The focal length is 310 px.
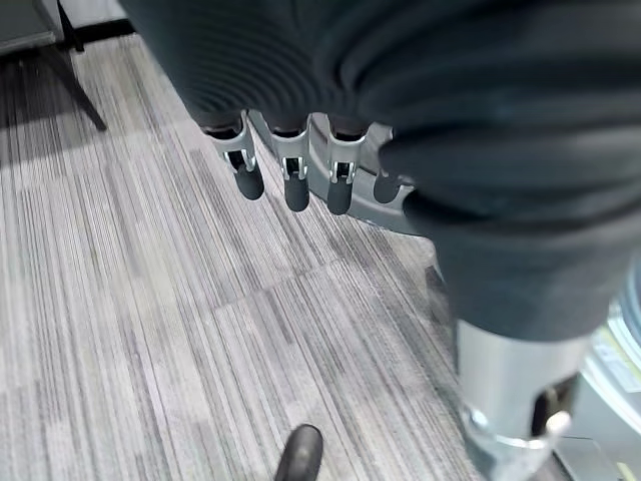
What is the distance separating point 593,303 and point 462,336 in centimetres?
2.7

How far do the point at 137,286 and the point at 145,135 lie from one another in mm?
392

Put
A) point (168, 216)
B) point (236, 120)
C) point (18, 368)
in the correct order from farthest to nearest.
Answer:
point (168, 216) → point (18, 368) → point (236, 120)

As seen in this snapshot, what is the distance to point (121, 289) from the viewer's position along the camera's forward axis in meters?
0.596

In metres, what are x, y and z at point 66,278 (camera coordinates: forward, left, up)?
(0.598, 0.497, -0.040)

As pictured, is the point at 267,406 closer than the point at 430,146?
No

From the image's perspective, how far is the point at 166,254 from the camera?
2.082 ft

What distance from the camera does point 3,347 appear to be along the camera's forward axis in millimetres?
531

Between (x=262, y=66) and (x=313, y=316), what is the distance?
0.554 m

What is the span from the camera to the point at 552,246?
0.049 metres

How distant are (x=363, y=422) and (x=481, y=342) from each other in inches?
20.45

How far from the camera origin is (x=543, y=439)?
97mm

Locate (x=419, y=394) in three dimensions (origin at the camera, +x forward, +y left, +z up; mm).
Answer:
(544, -159, -238)

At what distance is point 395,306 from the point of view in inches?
24.13

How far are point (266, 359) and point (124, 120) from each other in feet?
2.257

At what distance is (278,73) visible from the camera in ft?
0.209

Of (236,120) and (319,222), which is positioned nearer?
(236,120)

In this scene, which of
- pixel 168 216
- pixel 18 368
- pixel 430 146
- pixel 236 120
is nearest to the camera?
pixel 430 146

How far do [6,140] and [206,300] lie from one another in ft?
2.125

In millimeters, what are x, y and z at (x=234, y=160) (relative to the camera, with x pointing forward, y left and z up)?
(163, 48, 50)

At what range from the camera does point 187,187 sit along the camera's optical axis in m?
0.707

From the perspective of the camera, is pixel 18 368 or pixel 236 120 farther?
pixel 18 368

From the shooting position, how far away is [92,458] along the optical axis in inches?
18.66
